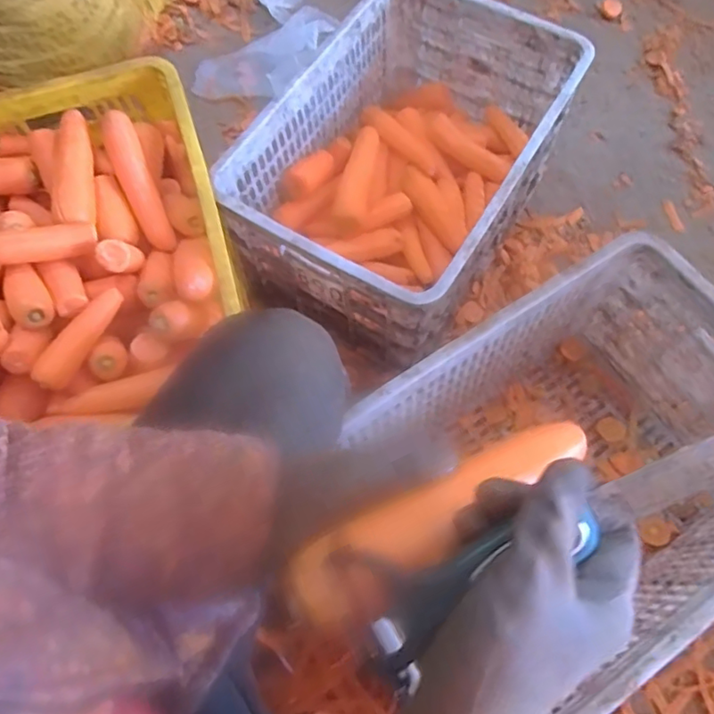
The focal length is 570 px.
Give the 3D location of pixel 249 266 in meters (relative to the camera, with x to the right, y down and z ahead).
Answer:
(-0.176, -0.150, 0.936)

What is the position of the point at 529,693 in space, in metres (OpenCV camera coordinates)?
(0.068, 0.133, 0.226)

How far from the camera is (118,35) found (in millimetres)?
1103

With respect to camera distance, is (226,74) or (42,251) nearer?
(42,251)

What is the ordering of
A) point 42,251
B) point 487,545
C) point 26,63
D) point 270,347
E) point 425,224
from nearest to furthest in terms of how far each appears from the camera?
1. point 487,545
2. point 270,347
3. point 42,251
4. point 425,224
5. point 26,63

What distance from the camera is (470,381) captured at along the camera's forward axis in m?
0.751

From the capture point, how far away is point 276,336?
0.476 meters

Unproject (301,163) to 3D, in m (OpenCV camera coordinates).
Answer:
(-0.085, -0.299, 0.871)

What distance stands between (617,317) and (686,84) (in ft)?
2.299

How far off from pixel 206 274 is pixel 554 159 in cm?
78.6

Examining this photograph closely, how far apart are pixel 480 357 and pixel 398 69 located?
2.138 ft

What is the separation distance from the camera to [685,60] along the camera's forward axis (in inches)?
47.30

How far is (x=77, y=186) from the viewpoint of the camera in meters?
0.715

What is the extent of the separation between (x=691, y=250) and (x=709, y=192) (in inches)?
6.16

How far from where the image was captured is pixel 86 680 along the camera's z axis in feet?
0.696

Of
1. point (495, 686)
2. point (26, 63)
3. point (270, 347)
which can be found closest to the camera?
point (495, 686)

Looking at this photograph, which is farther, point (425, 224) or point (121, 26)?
point (121, 26)

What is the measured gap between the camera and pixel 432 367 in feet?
2.051

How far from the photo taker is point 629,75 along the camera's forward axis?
46.97 inches

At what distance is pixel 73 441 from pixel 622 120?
1.217 meters

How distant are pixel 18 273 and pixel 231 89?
69.9cm

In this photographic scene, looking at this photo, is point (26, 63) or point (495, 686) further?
point (26, 63)

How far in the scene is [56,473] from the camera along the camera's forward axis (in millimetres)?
298
